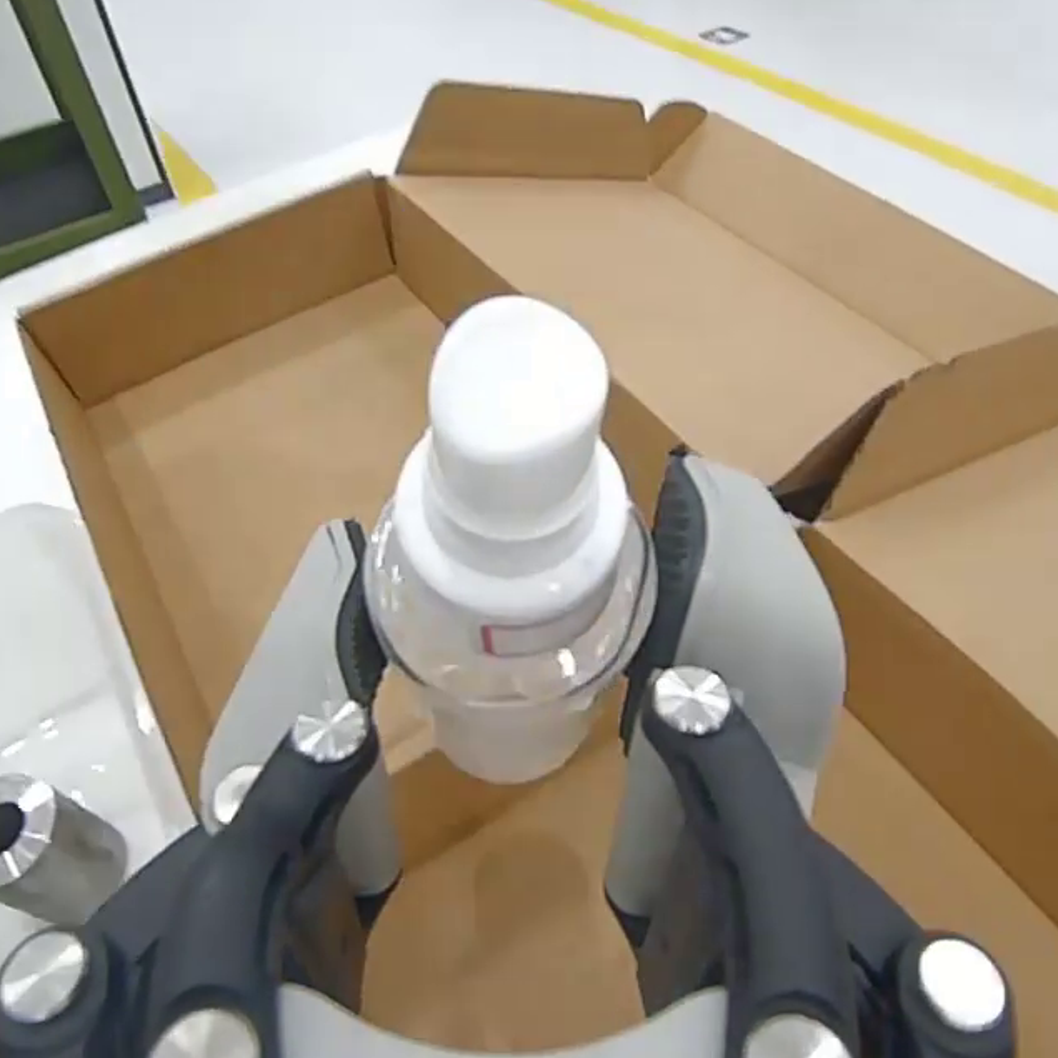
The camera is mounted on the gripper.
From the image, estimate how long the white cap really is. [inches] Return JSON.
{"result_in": 1.0}
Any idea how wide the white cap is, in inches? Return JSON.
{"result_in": 0.6}
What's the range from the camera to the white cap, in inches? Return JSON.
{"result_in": 3.1}
